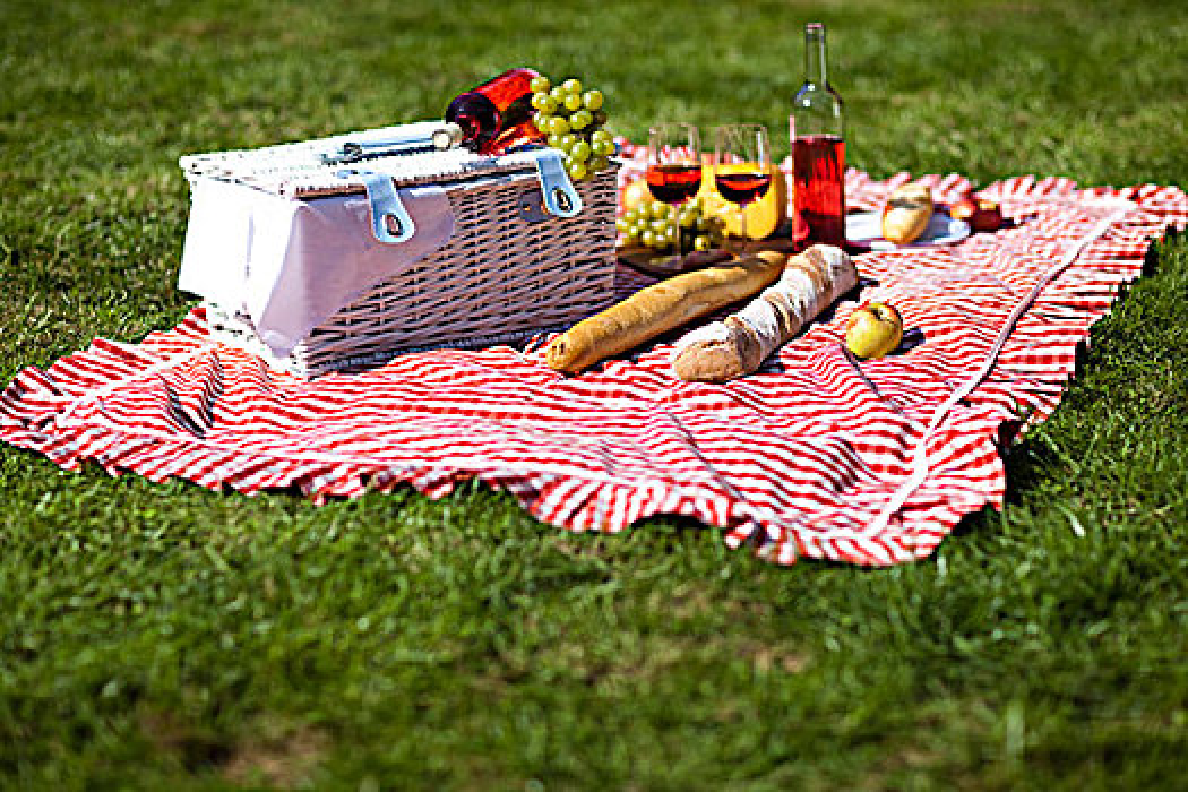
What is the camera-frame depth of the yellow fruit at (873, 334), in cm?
328.9
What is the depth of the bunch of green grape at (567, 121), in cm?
347.9
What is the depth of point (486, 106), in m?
3.543
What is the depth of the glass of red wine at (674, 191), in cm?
357.3
